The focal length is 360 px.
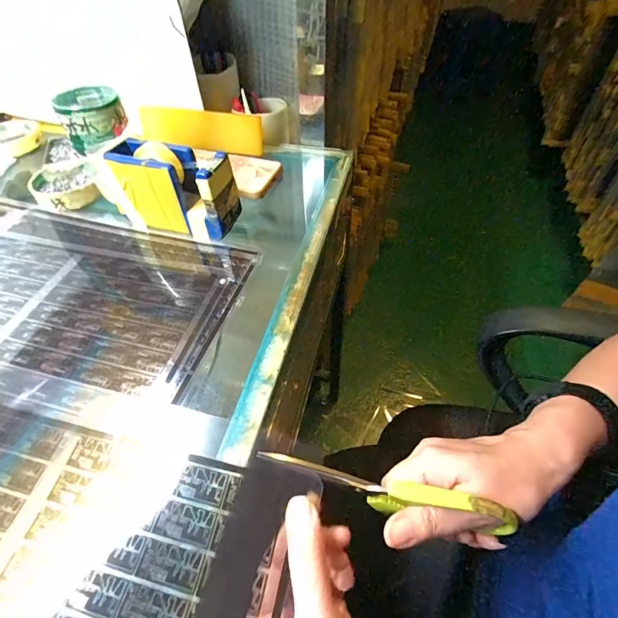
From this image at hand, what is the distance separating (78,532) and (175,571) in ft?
0.217

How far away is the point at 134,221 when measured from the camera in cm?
41.1

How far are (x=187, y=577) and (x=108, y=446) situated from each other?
98 mm

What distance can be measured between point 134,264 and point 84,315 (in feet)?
0.230

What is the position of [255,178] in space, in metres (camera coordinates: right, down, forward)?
(-0.067, -0.163, 0.452)

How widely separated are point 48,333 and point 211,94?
39.8 cm

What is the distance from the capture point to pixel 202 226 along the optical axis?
0.383 metres

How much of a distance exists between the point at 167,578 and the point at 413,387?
1027mm

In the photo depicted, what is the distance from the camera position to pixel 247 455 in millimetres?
253

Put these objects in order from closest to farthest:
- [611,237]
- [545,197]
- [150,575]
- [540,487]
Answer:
[150,575]
[540,487]
[611,237]
[545,197]

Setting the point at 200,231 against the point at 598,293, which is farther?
the point at 598,293

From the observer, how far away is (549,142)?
60.11 inches

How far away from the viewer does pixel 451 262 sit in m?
1.614

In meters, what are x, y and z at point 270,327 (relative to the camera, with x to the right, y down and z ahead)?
(-0.034, 0.017, 0.322)

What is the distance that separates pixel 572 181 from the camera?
1403 millimetres

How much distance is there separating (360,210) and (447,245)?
73.9 centimetres

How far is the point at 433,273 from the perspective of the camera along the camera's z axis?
5.454ft

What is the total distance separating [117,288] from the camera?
34.9 centimetres

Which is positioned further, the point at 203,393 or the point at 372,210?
the point at 372,210

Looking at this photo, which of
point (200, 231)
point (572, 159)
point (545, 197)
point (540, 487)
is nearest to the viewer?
point (540, 487)

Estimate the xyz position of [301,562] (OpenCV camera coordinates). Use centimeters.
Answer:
(-0.4, 13.3, 18.9)

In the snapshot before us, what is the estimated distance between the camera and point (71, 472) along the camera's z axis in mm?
238

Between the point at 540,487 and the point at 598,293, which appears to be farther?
the point at 598,293
